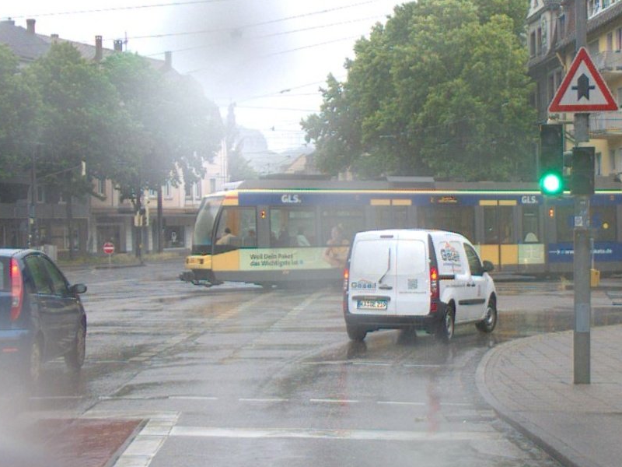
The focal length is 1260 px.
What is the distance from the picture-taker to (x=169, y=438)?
10.1 m

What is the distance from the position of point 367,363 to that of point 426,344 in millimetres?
1025

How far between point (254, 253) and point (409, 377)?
19.4 meters

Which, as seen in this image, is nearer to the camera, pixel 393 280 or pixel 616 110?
pixel 616 110

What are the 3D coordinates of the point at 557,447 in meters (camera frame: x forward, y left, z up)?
(9.66, -1.90, -1.57)

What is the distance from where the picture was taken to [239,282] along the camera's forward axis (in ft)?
128

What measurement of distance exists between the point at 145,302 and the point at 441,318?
1369 centimetres

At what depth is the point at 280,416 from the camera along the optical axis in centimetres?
1131

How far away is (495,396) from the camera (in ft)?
44.8

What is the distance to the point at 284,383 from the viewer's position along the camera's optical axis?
565 inches

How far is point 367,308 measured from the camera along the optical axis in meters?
20.2

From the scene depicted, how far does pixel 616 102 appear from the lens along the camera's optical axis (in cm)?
1471

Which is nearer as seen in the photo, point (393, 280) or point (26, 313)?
point (26, 313)

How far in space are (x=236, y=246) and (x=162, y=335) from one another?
17.8 m

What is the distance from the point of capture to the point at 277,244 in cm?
3937

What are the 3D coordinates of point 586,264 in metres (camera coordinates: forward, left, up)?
(44.24, -9.74, -1.03)

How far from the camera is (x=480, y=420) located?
1177 cm

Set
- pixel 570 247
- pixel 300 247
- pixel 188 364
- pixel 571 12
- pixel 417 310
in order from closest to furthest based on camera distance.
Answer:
pixel 571 12
pixel 188 364
pixel 417 310
pixel 300 247
pixel 570 247

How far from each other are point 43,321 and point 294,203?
1044 inches

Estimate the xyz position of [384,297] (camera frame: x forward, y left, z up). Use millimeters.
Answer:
(20186, -1189, -983)

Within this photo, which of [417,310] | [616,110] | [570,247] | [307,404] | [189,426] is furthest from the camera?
[570,247]

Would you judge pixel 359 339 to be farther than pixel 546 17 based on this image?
Yes

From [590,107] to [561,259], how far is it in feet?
98.2
